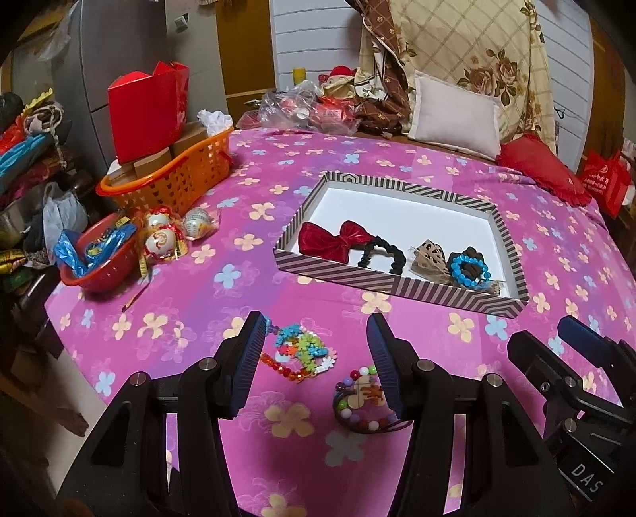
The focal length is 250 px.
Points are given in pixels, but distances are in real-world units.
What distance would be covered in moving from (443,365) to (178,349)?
28.6 cm

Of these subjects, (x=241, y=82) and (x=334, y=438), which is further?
(x=241, y=82)

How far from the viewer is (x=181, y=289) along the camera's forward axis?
0.297 metres

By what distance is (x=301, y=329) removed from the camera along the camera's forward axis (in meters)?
0.239

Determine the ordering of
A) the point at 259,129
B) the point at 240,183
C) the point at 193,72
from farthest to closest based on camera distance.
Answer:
1. the point at 193,72
2. the point at 259,129
3. the point at 240,183

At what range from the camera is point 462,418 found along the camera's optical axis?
165 mm

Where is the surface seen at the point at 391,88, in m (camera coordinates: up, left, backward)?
(0.689, -0.309, -0.770)

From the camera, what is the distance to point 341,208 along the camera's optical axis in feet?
1.327

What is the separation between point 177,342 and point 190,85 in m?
1.602

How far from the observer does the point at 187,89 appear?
376mm

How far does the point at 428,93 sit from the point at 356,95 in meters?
0.314

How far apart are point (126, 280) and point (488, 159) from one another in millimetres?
1147

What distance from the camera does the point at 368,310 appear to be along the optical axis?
265mm

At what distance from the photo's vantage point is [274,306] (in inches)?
10.81

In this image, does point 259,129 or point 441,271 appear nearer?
point 441,271

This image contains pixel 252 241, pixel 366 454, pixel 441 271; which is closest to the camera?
pixel 366 454

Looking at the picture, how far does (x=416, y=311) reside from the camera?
258 millimetres

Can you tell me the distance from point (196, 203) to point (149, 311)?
0.883 ft

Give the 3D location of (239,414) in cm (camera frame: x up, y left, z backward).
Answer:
(-14.2, 6.9, -18.6)

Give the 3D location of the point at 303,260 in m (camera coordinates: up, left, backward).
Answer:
(0.000, 0.012, -0.284)

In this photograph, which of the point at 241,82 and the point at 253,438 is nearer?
the point at 253,438

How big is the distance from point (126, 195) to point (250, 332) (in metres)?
0.411

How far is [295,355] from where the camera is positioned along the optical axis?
0.709 ft
